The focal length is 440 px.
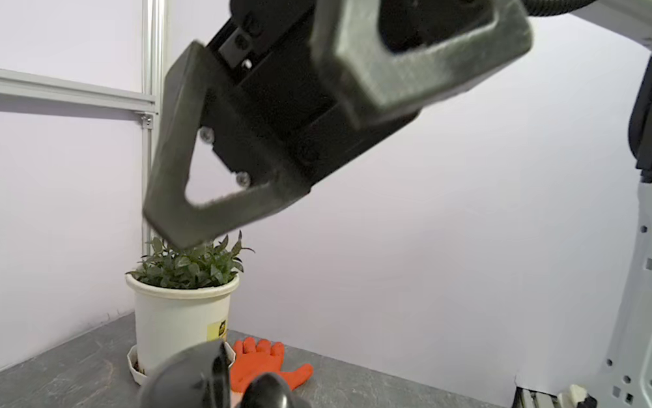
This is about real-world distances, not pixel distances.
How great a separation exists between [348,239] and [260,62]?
0.650 m

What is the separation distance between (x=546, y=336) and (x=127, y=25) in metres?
0.872

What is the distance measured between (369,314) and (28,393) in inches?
21.88

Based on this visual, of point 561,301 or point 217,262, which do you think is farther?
point 561,301

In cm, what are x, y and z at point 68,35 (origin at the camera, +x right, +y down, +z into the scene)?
(-40.8, -24.5, 67.3)

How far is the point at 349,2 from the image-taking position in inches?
3.41

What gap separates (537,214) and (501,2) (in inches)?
26.09

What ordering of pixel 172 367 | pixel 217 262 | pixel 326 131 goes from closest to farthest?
pixel 172 367, pixel 326 131, pixel 217 262

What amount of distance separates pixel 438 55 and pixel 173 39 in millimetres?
871

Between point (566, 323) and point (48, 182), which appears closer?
point (48, 182)

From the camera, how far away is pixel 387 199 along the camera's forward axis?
782 mm

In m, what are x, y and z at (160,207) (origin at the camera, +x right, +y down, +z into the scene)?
(-0.044, 0.001, 0.113)

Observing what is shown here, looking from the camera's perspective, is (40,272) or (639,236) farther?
(40,272)

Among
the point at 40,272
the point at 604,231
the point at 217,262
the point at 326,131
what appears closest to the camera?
the point at 326,131

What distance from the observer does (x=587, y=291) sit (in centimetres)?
71.5

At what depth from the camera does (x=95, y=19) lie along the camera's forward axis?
2.386ft

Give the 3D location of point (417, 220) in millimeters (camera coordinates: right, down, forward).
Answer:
(147, 31, 771)

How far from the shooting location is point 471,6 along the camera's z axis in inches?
4.88

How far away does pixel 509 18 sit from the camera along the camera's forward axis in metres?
0.125

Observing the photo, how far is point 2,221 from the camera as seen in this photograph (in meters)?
0.590

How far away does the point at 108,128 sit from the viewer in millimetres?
780

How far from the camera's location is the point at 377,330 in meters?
0.800

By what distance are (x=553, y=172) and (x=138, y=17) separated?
752 mm
